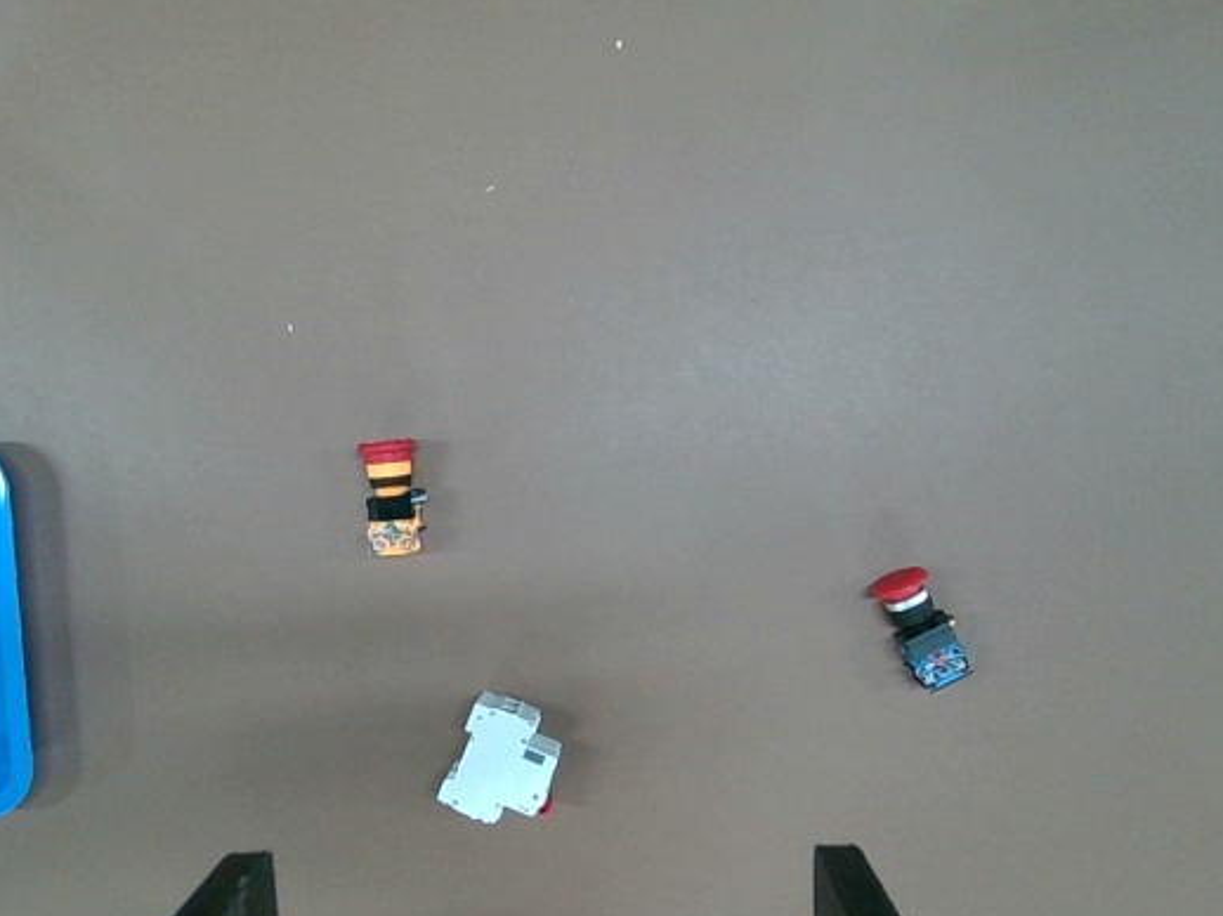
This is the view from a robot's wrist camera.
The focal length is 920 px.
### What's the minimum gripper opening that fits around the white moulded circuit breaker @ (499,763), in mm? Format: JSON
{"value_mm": 62}

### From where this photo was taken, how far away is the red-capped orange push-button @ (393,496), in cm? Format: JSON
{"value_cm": 60.9}

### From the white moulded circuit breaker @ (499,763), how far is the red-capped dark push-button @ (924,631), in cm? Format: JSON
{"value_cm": 29.6}

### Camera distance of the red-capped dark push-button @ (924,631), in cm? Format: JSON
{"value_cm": 60.2}

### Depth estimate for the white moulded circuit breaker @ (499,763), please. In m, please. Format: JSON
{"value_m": 0.613}

